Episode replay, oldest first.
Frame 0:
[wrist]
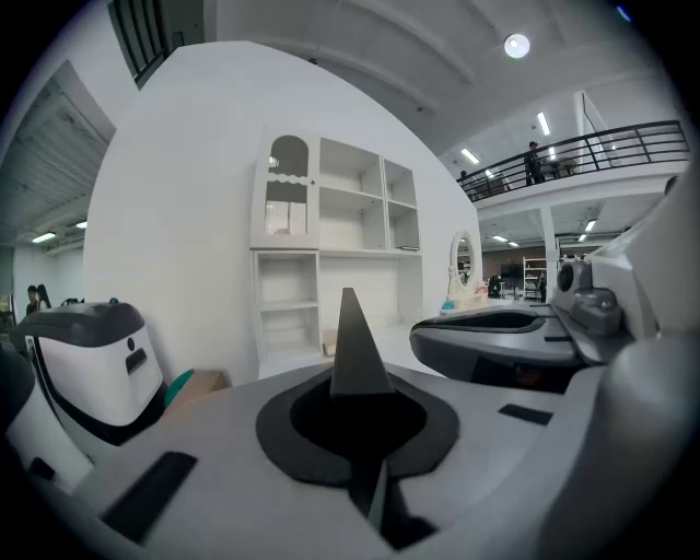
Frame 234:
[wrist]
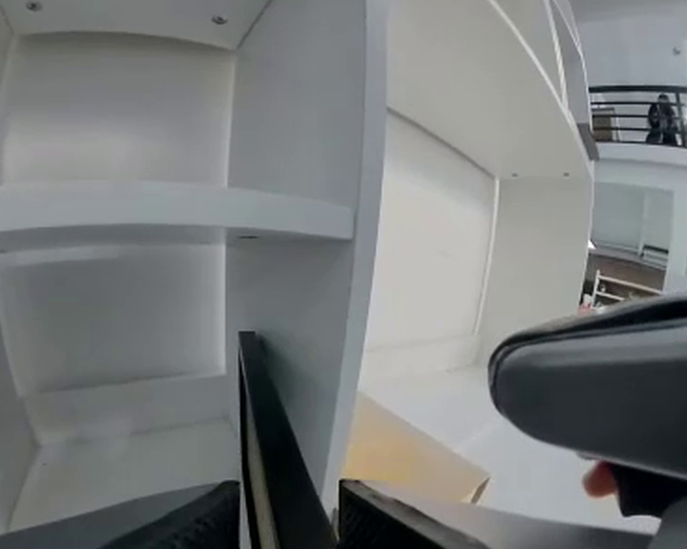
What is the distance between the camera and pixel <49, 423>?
18.0 centimeters, roughly.
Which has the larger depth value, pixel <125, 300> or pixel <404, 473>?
I'd go with pixel <125, 300>.
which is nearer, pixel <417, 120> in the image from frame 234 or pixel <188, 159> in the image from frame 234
Pixel <188, 159> in the image from frame 234 is in front.
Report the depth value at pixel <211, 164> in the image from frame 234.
About 31.3 centimeters from the camera.
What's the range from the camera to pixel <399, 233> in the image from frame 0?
The camera is 118.4 centimeters from pixel <399, 233> in the image from frame 0.
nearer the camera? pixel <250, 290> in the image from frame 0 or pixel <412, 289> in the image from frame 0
I'd say pixel <250, 290> in the image from frame 0.
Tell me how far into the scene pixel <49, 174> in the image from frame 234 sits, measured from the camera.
Pixel <49, 174> in the image from frame 234 sits about 20.1 centimeters away.
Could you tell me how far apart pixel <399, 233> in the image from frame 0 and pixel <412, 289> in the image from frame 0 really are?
Around 42.7 centimeters, point to point.
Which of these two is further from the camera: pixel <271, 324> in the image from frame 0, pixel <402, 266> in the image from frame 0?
Pixel <402, 266> in the image from frame 0, I'd say.
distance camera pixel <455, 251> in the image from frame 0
Somewhere near 158.6 centimeters.
